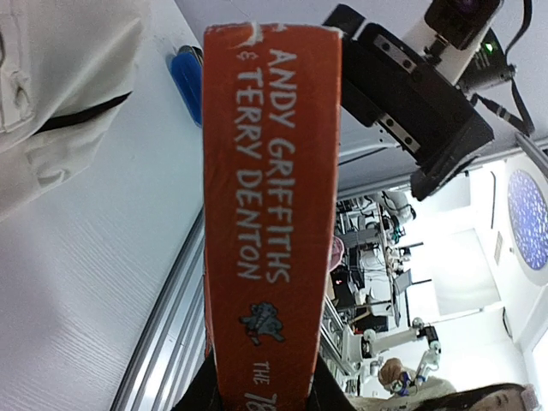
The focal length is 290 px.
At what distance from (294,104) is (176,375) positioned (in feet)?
1.293

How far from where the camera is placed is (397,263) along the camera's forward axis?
276.1 cm

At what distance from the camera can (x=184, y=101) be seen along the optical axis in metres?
0.518

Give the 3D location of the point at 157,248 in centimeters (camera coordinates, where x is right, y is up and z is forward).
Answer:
(-15.1, -6.7, 38.2)

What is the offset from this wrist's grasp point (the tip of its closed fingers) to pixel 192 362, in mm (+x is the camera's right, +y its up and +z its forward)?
(-105, -176, 264)

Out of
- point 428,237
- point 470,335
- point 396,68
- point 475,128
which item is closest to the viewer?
point 475,128

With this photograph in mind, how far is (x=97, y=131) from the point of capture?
0.875 ft

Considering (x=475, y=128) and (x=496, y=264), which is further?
(x=496, y=264)

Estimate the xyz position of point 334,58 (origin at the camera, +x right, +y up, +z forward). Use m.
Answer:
(0.011, 0.023, 0.042)

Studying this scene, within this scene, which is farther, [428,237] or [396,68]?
[428,237]

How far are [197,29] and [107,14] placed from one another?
44.5 cm

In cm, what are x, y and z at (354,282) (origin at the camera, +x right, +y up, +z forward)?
(98.3, -93.0, 309.6)

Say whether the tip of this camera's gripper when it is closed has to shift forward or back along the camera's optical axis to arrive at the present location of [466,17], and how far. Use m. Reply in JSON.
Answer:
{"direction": "forward", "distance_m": 0.032}

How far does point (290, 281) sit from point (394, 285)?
284.8 cm

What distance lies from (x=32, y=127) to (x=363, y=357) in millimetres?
1132

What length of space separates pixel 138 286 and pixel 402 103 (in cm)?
34.7

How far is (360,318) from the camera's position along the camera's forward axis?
4271mm

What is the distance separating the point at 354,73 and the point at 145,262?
327 millimetres

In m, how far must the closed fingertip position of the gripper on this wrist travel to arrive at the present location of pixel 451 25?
0.207

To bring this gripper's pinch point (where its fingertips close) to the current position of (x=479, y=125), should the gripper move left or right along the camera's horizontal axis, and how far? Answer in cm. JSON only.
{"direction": "right", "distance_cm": 12.9}

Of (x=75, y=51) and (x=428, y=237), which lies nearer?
(x=75, y=51)

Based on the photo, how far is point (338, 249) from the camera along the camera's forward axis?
190.0cm

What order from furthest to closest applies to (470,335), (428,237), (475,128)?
(428,237) → (470,335) → (475,128)

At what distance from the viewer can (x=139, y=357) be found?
29.4 centimetres

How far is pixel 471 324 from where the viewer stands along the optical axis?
12.666 ft

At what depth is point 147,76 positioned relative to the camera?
434mm

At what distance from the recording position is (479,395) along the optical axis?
23.61 inches
